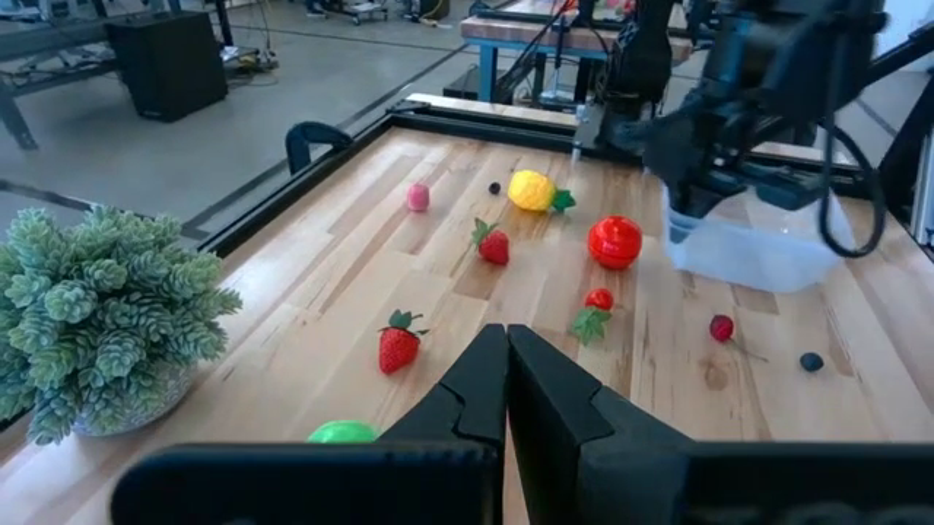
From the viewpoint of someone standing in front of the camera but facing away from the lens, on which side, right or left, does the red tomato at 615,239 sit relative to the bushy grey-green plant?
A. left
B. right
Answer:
B
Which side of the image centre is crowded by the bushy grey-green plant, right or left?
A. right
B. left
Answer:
B
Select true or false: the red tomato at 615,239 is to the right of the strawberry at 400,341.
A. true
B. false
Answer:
A
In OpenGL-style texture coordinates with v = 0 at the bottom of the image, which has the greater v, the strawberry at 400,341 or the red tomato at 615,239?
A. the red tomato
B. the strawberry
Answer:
A
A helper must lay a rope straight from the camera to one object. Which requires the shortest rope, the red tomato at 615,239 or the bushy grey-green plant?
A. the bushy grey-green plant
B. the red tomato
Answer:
A
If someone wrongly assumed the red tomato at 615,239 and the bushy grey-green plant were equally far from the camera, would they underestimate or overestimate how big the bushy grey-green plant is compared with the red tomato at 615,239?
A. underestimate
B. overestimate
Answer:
B
